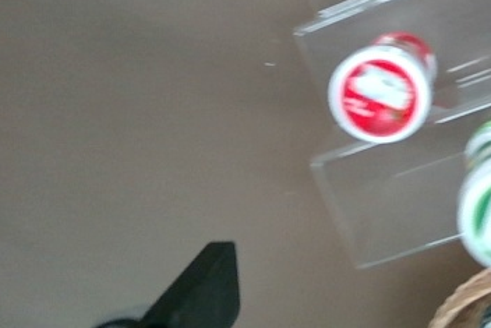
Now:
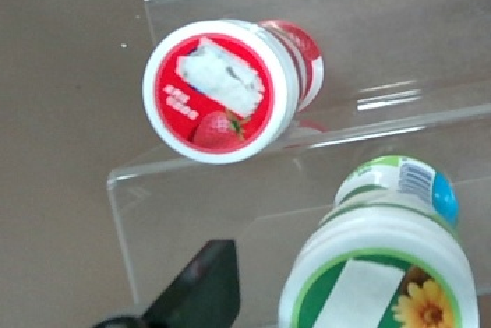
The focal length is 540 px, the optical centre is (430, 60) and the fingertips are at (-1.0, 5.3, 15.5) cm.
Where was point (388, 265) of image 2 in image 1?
out of view
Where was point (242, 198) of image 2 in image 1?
[402, 160]
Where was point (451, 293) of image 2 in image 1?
out of view
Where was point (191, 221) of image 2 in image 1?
[372, 180]
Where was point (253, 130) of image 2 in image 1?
[408, 117]
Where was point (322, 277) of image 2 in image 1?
[482, 198]
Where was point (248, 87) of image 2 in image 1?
[399, 90]
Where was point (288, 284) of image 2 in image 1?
[461, 206]
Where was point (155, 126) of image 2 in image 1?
[344, 126]
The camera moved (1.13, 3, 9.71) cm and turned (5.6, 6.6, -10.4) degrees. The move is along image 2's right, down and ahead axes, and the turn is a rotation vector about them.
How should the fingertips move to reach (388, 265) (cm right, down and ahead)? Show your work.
Same point in image 1: out of view, so can't triangulate
Estimated depth ~ 14.2 cm
Right of the camera = (x - centre x) * depth / focal length = (388 - 430) * 14.2 / 540 = -1.1 cm
Down from the camera = (y - centre y) * depth / focal length = (265 - 60) * 14.2 / 540 = 5.4 cm
From the fingertips = (right, down, depth) - fingertips = (-1.1, 5.4, 14.2) - (-1.0, 5.3, 15.5) = (-0.1, 0.1, -1.3) cm
Between the fingers? yes
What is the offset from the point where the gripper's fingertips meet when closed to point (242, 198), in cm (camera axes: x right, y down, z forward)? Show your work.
Same point in image 1: (402, 160)
Lens distortion: small
With the camera's turn undone = (402, 160) rotated by (-5.6, -6.6, 10.4) degrees = (315, 205)
Disparity in x = 315 - 242 = 73 px
Pixels from centre = 315 - 430 = -115 px
Depth = (focal length * move right - pixels from centre * move ahead) / disparity = (540 * 1.13 - (-115) * 9.71) / 73 = (610.2 - (-1116.65)) / 73 = 1726.85 / 73 = 23.7 cm
Right of the camera = (x - centre x) * depth / focal length = (242 - 430) * 23.7 / 540 = -8.3 cm
Down from the camera = (y - centre y) * depth / focal length = (198 - 60) * 23.7 / 540 = 6.1 cm
From the fingertips = (right, down, depth) - fingertips = (-8.3, 6.1, 23.7) - (-1.0, 5.3, 15.5) = (-7.3, 0.8, 8.2) cm
Between the fingers? no
